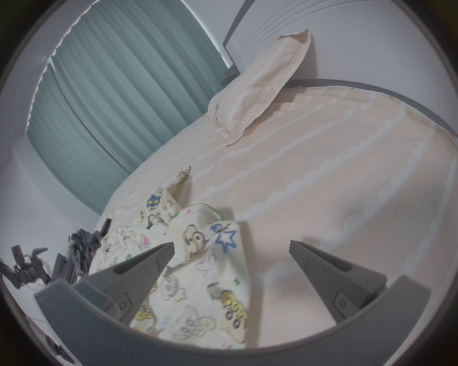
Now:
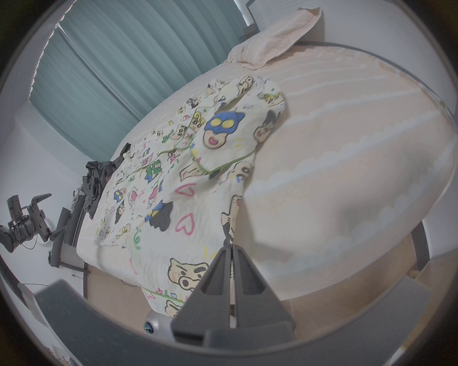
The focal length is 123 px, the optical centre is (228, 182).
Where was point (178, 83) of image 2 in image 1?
[164, 135]
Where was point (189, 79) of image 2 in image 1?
[175, 130]
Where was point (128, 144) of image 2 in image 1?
[109, 220]
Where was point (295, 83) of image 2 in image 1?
[289, 226]
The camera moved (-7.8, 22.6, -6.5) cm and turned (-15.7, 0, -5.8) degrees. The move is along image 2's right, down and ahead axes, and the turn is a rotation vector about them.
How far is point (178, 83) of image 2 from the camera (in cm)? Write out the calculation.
Match in image 1: (164, 135)
Lens distortion: too large to triangulate
Estimated depth ≈ 118.2 cm
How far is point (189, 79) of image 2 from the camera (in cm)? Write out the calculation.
Match in image 1: (175, 130)
Lens distortion: too large to triangulate
Estimated depth ≈ 116.5 cm
